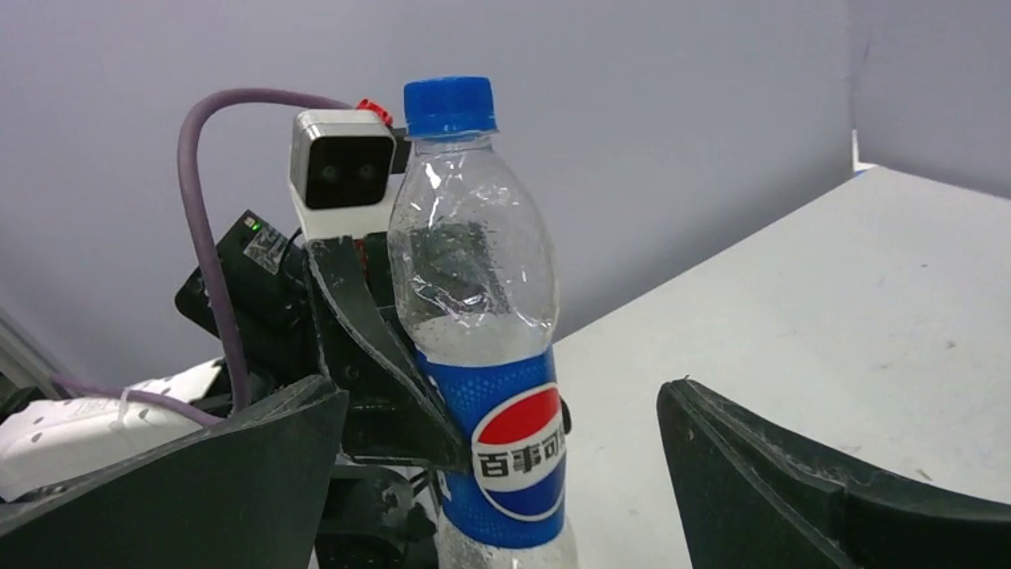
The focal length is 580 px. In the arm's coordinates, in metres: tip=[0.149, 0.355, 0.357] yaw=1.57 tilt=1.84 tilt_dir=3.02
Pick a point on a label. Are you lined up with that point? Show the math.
Label: at (501, 501)
Where the gripper would land, going straight down: below the image
Offset right in the image ~ -0.028 m
Offset up in the image ~ 0.025 m
Image right, in the arm's axes = (cos(yaw), sin(yaw)) = (cos(1.57), sin(1.57)) = (0.001, 1.000)
Image up, in the arm's axes = (-sin(yaw), cos(yaw)) = (-1.000, 0.001)
Move = offset right * image right + offset up * image up = -0.028 * (0.001, 1.000) + 0.025 * (-1.000, 0.001) = (-0.025, -0.028) m
Target = tip + move = (0.149, 0.355) + (-0.025, -0.028) = (0.124, 0.327) m
Distance to move = sqrt((-0.025)**2 + (-0.028)**2) = 0.038 m
Lined up (within 0.02 m)? 0.038 >= 0.02, so no
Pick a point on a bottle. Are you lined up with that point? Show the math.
Bottle: at (466, 238)
Where the gripper would land, going straight down: below the image
Offset right in the image ~ -0.005 m
Offset up in the image ~ 0.058 m
Image right, in the arm's axes = (cos(yaw), sin(yaw)) = (cos(1.57), sin(1.57)) = (0.001, 1.000)
Image up, in the arm's axes = (-sin(yaw), cos(yaw)) = (-1.000, 0.001)
Move = offset right * image right + offset up * image up = -0.005 * (0.001, 1.000) + 0.058 * (-1.000, 0.001) = (-0.058, -0.005) m
Target = tip + move = (0.149, 0.355) + (-0.058, -0.005) = (0.091, 0.350) m
Distance to move = sqrt((-0.058)**2 + (-0.005)**2) = 0.058 m
Lined up (within 0.02 m)? 0.058 >= 0.02, so no
